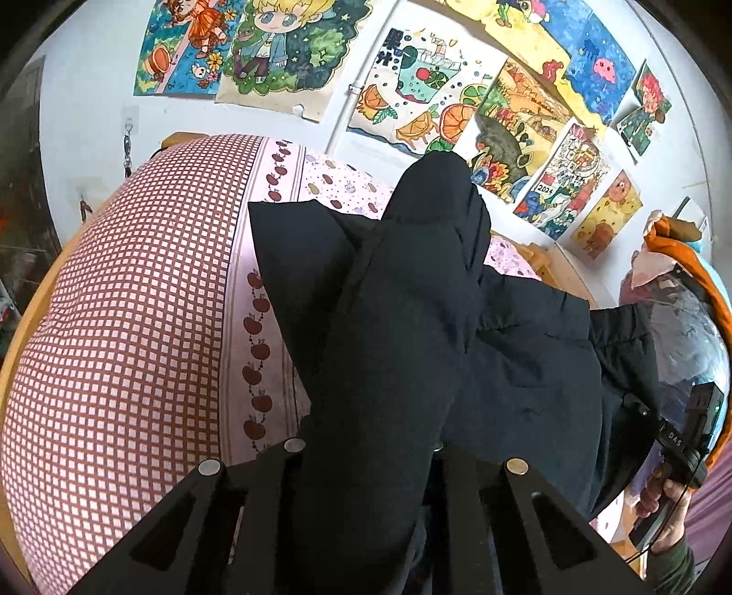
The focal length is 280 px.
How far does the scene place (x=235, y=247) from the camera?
0.898 feet

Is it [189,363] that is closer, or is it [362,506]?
[362,506]

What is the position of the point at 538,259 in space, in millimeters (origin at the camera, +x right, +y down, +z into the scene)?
(574, -194, 775)

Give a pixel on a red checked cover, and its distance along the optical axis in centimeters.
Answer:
[128,320], 17.9 centimeters

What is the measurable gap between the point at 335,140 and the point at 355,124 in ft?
0.21

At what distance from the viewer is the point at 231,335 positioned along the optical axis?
236 mm

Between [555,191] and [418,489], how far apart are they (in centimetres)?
93.5

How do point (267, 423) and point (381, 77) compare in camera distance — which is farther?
point (381, 77)

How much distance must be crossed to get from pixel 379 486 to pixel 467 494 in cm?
2.4

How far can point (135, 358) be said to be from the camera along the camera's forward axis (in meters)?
0.17

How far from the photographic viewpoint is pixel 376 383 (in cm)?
8.5

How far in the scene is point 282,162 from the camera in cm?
35.2

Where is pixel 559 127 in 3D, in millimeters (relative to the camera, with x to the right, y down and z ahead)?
(536, -519, 485)

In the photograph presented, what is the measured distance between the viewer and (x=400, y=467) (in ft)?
0.23

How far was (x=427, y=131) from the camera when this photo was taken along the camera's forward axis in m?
0.54

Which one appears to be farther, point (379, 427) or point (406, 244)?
point (406, 244)

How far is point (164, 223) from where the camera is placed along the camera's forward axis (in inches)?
9.22

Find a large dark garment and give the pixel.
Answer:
(411,320)

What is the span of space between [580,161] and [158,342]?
1.03 meters
